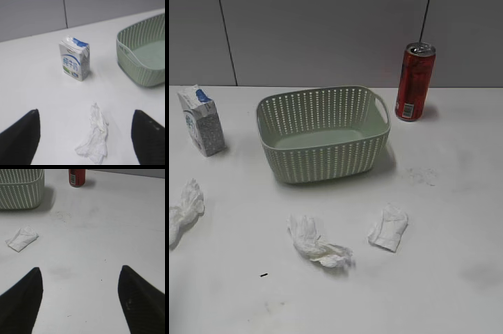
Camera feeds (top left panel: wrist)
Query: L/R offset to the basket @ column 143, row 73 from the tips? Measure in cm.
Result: Close to 11.6 centimetres to the right.
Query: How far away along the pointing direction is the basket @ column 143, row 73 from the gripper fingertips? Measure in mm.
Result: Close to 212 millimetres.
